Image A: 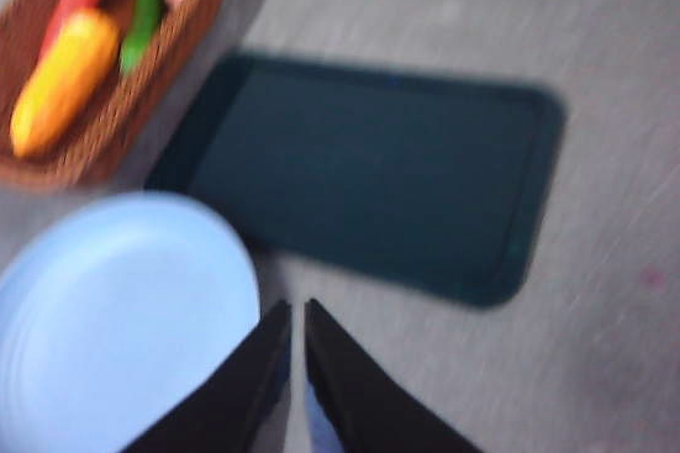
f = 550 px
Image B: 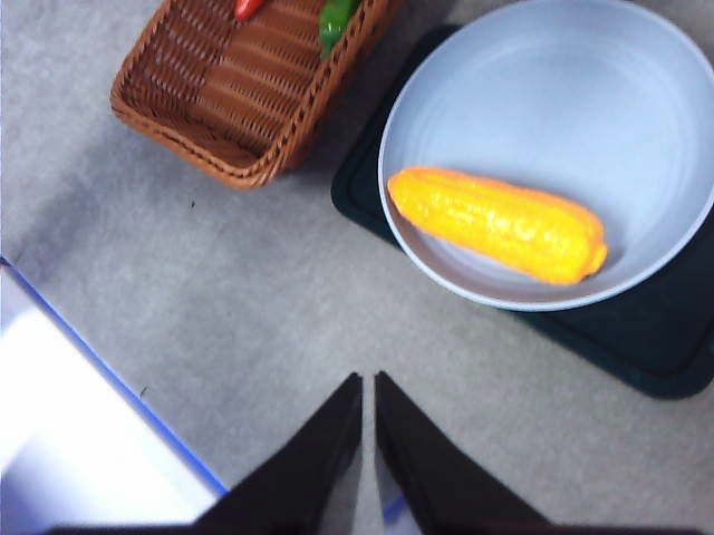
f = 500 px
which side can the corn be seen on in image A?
left
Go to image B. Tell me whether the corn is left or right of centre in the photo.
right
